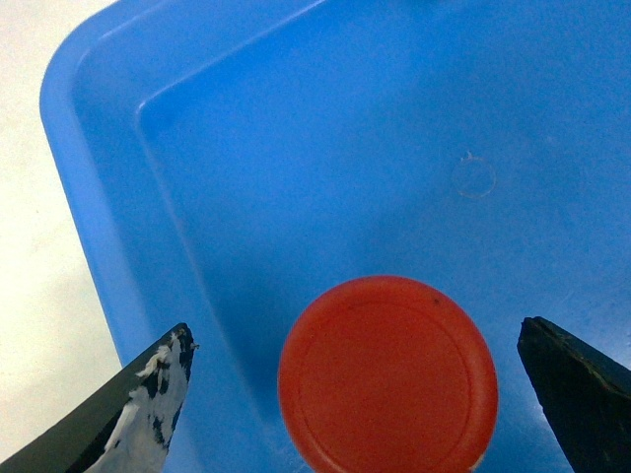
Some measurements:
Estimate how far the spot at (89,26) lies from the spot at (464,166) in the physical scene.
I'd say 16 cm.
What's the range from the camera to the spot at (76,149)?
Maybe 14 cm.
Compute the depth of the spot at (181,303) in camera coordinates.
I'd estimate 14 cm.
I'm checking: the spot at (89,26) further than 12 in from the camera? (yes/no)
No.
